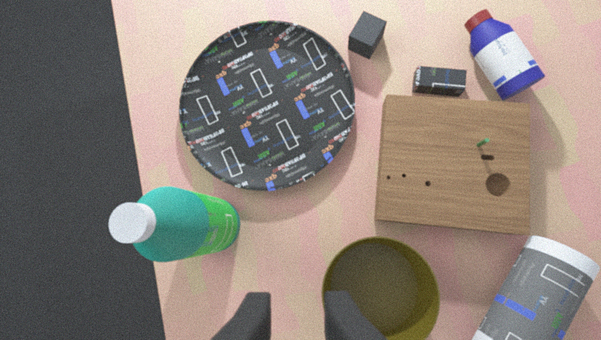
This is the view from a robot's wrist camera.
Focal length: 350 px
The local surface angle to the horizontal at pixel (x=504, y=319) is 55 deg.
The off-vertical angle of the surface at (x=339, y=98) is 70 deg.
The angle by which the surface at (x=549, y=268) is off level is 33 deg.
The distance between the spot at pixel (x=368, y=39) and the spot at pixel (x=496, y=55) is 5.9 inches.
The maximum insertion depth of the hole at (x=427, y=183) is 0.4 inches.
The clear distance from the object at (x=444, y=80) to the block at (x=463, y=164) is 0.7 inches.
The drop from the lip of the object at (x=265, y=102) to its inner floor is 0.6 inches.
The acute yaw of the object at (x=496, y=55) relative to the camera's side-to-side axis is 64 deg.
